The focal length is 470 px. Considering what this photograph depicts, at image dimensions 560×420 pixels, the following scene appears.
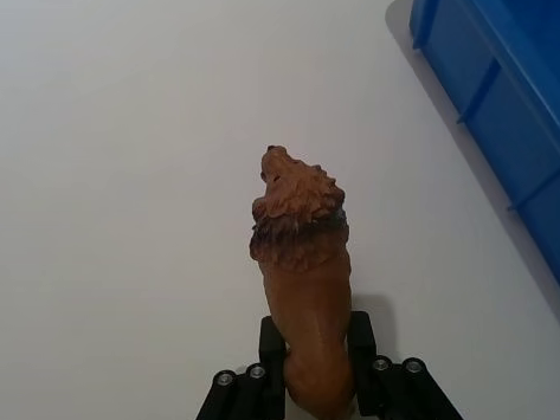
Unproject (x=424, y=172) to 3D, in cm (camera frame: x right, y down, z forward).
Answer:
(6.3, -1.7, 19.9)

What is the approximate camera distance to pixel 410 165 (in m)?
0.20

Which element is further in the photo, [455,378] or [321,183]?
[455,378]

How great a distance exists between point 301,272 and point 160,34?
14.6 cm

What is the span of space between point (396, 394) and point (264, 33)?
169 millimetres

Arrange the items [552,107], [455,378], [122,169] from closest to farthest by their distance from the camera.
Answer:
1. [552,107]
2. [455,378]
3. [122,169]

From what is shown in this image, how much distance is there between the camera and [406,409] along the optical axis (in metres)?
0.14

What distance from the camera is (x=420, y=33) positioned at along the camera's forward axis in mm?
201

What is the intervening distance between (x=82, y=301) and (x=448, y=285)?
0.14 meters

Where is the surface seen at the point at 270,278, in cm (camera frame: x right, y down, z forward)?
(-0.3, 2.2, 15.3)

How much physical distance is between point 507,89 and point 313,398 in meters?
0.12

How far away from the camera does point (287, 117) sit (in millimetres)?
210

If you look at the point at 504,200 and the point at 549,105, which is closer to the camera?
the point at 549,105

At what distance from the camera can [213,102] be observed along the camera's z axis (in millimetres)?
213

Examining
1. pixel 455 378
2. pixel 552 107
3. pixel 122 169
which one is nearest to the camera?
pixel 552 107

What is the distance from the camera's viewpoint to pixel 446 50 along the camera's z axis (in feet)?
0.62

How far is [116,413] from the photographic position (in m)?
0.17

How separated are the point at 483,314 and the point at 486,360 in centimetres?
1.7

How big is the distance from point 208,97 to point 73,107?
2.46 inches

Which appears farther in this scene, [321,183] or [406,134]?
[406,134]

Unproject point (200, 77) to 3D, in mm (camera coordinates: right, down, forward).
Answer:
(-37, -62, 217)

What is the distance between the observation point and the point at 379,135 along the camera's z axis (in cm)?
20.5

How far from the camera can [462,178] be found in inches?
7.79
